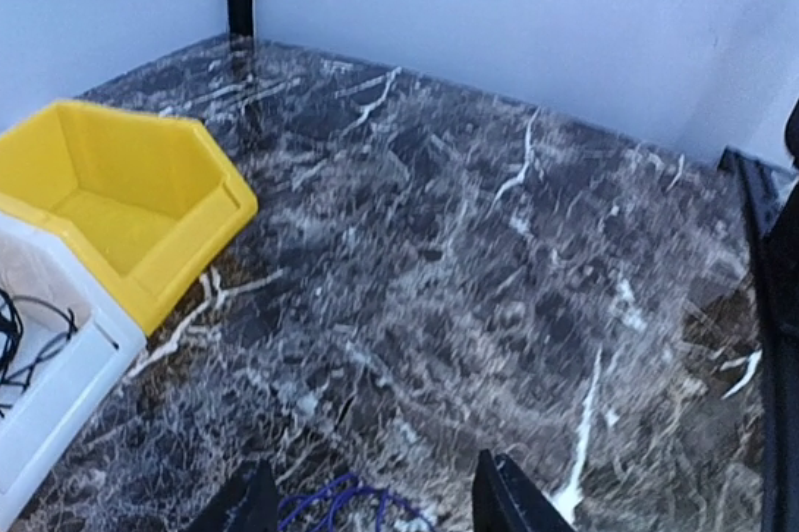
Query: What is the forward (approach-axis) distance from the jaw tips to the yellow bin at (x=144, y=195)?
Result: 0.251 metres.
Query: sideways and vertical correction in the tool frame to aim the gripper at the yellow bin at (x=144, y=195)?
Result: 0.162 metres to the left, then 0.036 metres down.
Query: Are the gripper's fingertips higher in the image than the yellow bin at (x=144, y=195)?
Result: No.
